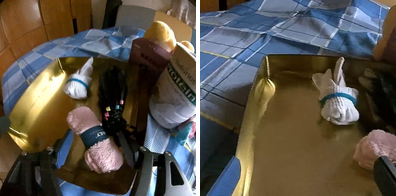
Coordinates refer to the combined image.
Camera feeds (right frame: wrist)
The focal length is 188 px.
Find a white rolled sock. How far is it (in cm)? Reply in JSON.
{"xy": [339, 102], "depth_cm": 25.6}
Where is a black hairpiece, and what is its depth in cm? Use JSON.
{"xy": [394, 99], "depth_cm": 25.3}
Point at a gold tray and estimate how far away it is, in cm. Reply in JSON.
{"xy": [296, 167], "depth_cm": 22.9}
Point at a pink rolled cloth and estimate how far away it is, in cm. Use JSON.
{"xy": [379, 151], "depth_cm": 20.7}
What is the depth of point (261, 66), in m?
0.298
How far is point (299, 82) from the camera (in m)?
0.349
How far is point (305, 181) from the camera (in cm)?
21.6
